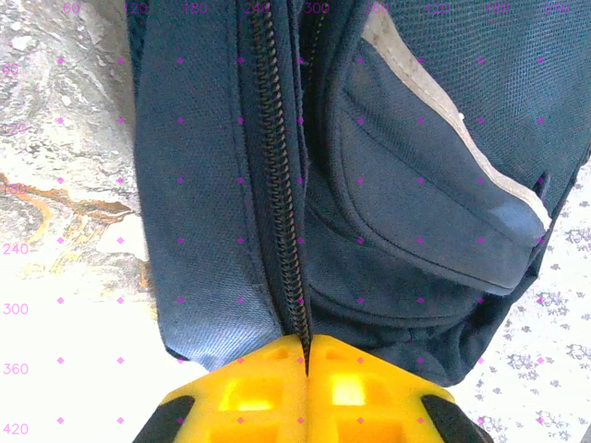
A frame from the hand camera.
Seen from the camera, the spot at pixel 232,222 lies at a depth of 9.9 centimeters.
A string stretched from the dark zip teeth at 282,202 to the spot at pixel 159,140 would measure 4.0 centimeters.
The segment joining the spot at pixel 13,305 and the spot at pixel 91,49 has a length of 9.2 centimeters.
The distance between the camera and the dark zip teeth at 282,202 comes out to 8.8 centimeters.
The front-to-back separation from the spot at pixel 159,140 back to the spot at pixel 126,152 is 3.5 centimeters.
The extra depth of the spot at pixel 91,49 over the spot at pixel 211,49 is 3.6 centimeters.
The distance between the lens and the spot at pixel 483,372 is 61.1 centimeters.
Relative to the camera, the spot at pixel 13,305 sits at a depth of 12.6 centimeters.
